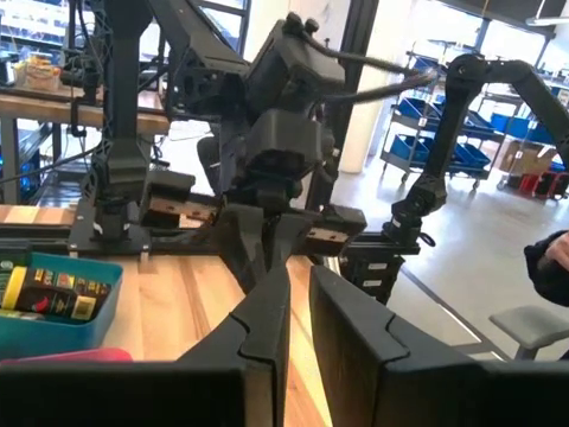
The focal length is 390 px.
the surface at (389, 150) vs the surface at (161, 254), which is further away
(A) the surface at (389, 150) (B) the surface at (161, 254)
A
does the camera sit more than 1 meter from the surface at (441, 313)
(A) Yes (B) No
A
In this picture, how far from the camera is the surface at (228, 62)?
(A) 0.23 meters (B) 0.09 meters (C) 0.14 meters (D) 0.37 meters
D
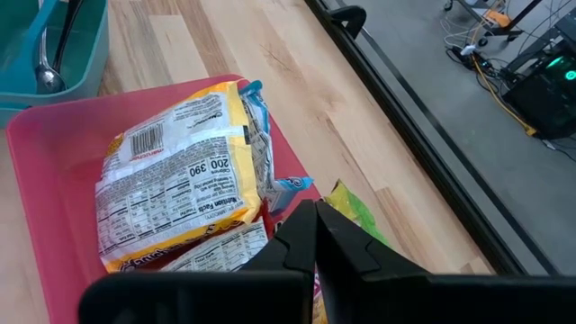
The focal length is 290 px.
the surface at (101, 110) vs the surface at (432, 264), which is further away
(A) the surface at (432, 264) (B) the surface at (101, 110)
A
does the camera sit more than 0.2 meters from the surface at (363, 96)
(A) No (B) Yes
B
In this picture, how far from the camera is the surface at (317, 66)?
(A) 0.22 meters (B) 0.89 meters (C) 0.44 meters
C
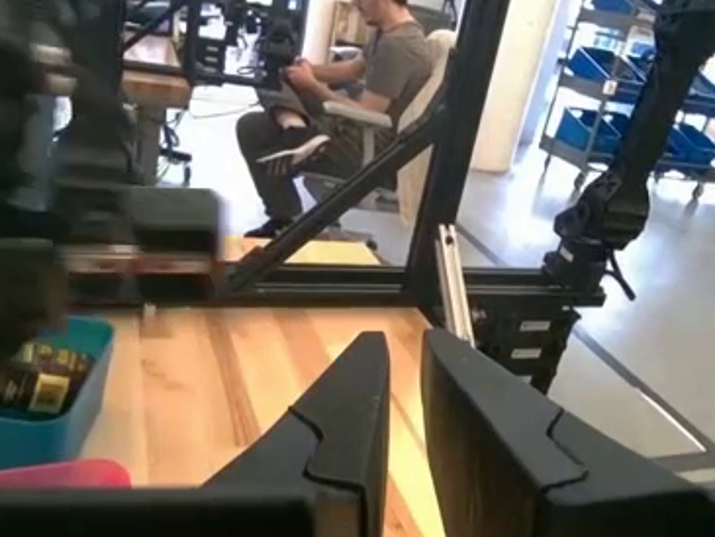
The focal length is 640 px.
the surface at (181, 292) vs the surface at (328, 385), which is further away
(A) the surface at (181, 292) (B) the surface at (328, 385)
A
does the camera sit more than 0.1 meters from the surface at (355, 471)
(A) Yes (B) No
B
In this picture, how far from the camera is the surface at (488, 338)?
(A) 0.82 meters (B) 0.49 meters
A
